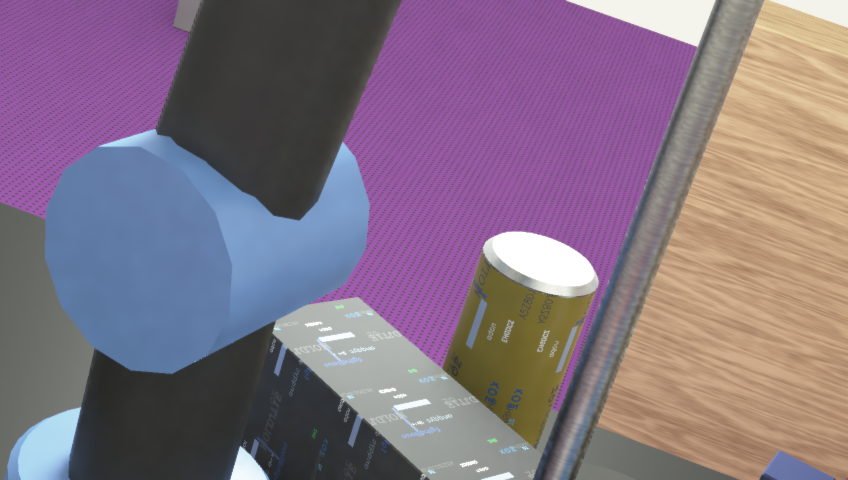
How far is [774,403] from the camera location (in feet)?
8.677

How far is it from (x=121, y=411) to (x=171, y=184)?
12.1 centimetres

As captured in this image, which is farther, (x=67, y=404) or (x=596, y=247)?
(x=596, y=247)

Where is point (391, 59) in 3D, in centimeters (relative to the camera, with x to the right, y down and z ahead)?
(-8.4, -46.7, 426.7)

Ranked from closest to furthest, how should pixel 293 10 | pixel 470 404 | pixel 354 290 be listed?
pixel 293 10
pixel 470 404
pixel 354 290

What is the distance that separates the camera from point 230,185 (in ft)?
2.164

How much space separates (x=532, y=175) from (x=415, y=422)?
3048mm

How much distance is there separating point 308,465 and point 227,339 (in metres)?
0.176

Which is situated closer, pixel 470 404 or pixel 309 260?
pixel 309 260

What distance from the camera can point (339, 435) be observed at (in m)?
0.809

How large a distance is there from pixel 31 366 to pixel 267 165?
0.289m

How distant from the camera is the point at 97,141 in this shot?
10.901 ft

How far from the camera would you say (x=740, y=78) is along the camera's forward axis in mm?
2464

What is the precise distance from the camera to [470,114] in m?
4.074

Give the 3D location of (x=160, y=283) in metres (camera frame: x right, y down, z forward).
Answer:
(-0.106, 0.018, 0.666)

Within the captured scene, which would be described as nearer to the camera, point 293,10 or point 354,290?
point 293,10

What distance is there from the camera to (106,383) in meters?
0.718

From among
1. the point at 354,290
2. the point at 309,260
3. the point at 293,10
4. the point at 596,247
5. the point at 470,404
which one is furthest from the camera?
the point at 596,247

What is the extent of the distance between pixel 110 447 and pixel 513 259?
260 millimetres

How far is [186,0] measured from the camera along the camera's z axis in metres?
3.983

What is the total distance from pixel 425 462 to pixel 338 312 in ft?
0.437

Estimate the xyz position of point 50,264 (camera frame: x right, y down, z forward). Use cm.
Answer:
(-15.7, 1.0, 69.3)

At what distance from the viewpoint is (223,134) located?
0.652 meters
